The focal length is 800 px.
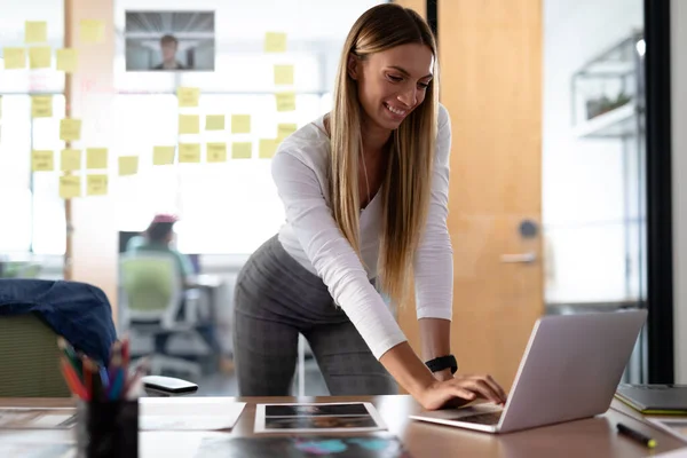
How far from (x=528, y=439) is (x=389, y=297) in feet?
2.65

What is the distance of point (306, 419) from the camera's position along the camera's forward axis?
3.73 feet

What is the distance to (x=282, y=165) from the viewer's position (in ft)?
5.02

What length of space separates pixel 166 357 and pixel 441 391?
2754 millimetres

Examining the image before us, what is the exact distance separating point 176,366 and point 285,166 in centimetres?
251

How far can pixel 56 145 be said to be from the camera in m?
3.29

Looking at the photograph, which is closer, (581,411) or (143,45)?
(581,411)

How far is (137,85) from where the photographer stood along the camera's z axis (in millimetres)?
3328

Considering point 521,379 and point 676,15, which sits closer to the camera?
point 521,379

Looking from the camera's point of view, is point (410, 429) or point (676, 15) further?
point (676, 15)

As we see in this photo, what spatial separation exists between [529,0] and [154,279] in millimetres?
1965

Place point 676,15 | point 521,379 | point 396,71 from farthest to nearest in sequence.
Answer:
point 676,15, point 396,71, point 521,379

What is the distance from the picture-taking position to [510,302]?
10.7 feet

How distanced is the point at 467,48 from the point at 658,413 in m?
2.31

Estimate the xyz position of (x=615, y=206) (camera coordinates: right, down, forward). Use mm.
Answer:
(1134, -93, 3340)

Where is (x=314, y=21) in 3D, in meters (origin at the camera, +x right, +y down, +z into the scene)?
(-0.12, -0.87, 3.36)

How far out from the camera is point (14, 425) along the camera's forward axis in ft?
3.77

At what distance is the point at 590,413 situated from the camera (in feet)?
3.92

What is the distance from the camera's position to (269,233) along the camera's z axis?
345 centimetres

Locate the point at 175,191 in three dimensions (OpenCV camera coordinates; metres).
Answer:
(-0.71, -0.16, 3.37)

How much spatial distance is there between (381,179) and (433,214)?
137 millimetres

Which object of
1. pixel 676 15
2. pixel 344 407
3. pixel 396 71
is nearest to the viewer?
pixel 344 407

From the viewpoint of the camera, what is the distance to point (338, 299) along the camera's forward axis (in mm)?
1409
